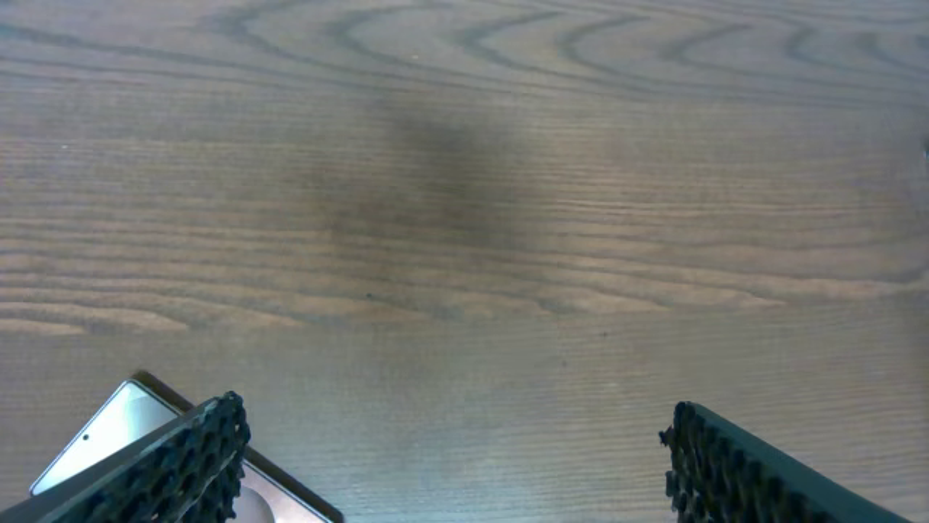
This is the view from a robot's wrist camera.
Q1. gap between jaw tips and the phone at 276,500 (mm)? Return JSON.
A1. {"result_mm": 239}

